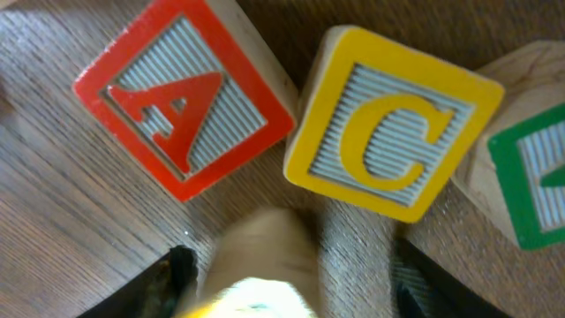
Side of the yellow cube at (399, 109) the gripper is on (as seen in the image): left
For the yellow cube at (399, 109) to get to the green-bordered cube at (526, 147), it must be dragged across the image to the right.
